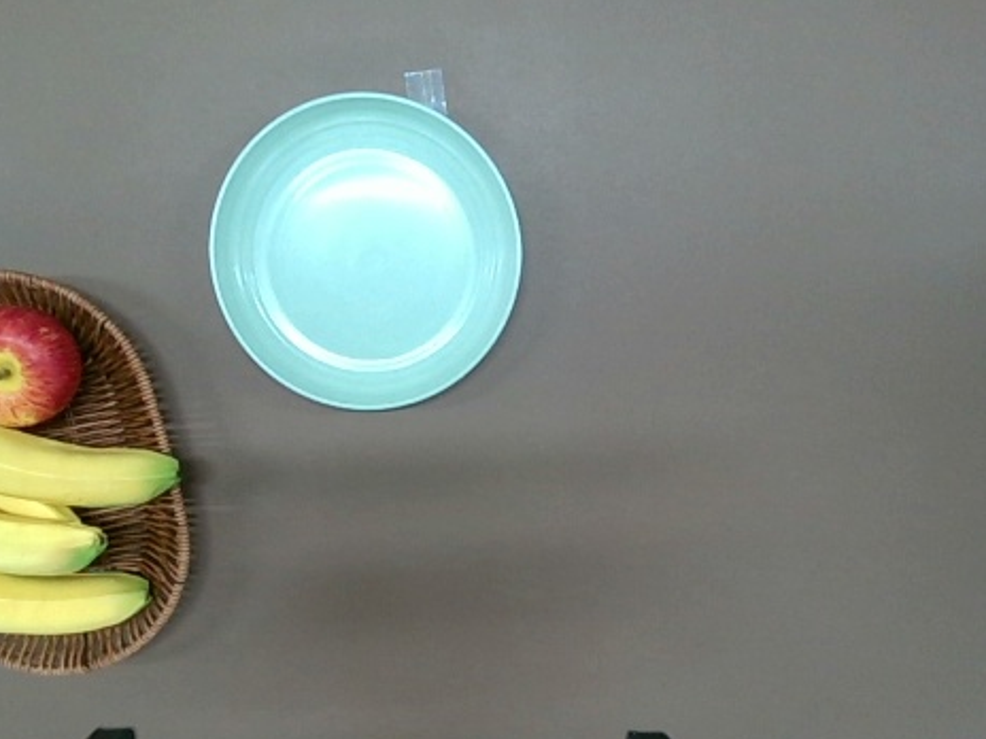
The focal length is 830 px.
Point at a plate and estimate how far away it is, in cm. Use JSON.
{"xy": [368, 247], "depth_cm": 53.6}
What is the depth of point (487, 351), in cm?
53.3
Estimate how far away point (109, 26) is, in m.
0.52
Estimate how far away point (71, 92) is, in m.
0.52
